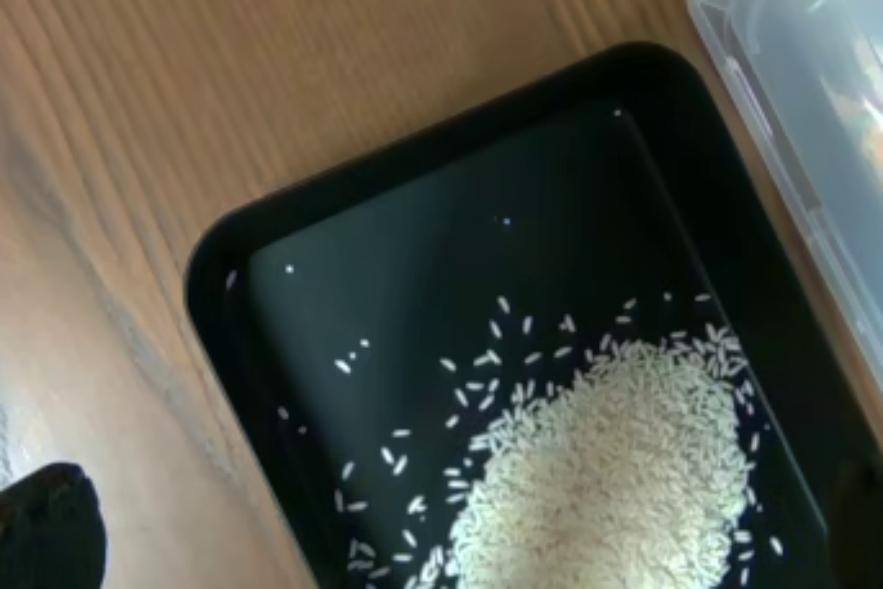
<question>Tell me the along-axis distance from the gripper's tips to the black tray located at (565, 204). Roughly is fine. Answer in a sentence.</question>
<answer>Depth-wise, along the approach, the black tray located at (565, 204) lies in front of the fingers by 21 cm.</answer>
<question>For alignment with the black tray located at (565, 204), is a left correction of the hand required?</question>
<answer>No.</answer>
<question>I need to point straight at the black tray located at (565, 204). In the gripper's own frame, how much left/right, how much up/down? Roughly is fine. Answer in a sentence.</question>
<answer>The in-plane displacement from the gripper axis to the black tray located at (565, 204) amounts to 4 cm to the right and 6 cm down.</answer>
